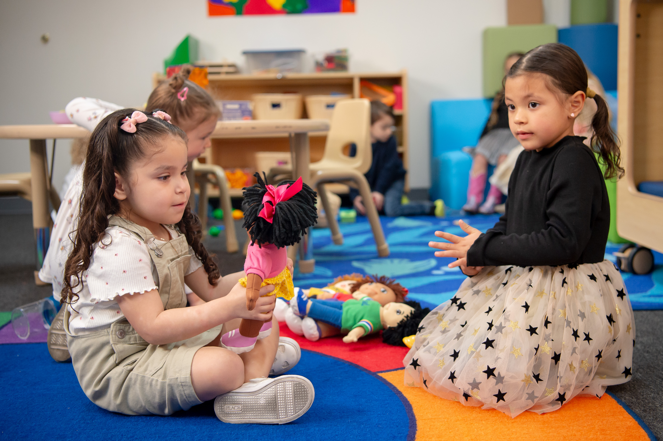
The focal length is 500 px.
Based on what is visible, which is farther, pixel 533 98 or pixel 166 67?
pixel 166 67

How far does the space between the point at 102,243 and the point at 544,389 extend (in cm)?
78

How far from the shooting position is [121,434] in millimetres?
795

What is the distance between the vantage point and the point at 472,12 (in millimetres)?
3807

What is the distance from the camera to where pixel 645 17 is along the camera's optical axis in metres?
1.58

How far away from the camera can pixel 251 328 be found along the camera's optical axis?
2.69 ft

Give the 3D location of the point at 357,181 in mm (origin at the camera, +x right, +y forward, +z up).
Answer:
(106, 2020, 156)

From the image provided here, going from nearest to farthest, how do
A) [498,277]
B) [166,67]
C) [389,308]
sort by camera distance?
[498,277] → [389,308] → [166,67]

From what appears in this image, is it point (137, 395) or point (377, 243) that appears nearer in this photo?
point (137, 395)

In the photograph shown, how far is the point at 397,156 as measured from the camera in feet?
11.2

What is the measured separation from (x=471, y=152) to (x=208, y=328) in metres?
3.02

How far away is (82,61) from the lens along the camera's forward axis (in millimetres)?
3752

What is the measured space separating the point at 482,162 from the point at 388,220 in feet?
2.44

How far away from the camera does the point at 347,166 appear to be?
230 centimetres

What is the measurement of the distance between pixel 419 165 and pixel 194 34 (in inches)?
78.0

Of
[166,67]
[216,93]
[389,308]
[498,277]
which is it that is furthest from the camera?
[166,67]

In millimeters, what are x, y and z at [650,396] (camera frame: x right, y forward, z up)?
(577, 911, -318)

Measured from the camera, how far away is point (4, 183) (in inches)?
72.2

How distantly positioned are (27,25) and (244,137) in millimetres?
1761

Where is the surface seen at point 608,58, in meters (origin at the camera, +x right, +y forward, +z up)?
(1.87, 3.40, 1.10)

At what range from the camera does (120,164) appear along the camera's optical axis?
82 cm

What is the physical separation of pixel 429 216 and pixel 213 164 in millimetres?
1656

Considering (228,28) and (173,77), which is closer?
(173,77)
